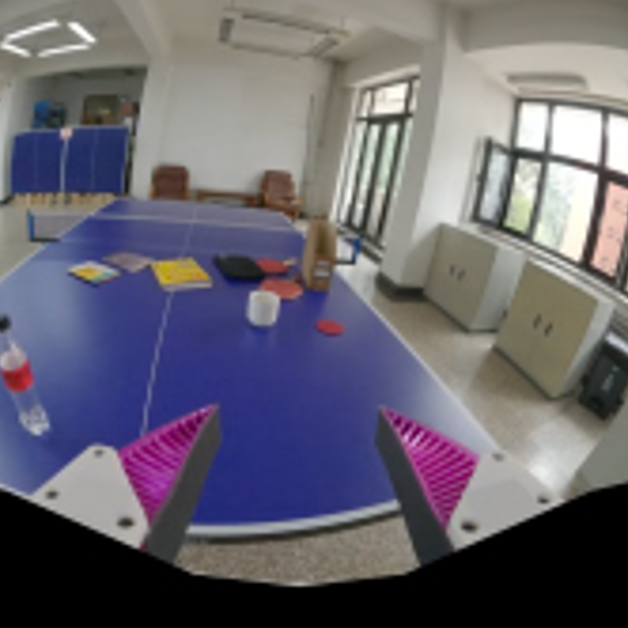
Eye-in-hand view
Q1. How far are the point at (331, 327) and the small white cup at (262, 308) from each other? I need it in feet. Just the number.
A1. 0.8

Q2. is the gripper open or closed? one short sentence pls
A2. The gripper is open.

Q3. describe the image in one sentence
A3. A gripper with two magenta-ribbed fingers is over a blue ping-pong table with assorted objects on it, in a bright room with windows and cabinets.

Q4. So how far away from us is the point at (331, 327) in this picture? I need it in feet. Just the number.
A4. 3.5

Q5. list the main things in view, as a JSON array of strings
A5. ["blue table tennis table", "net", "clear bottle with red label", "white cup", "yellow book or magazine", "other flat booklets", "black item", "red paddle-like items", "red disc", "brown upright box or bag", "brown chairs", "cabinets", "windows", "folded blue table", "gripper fingers"]

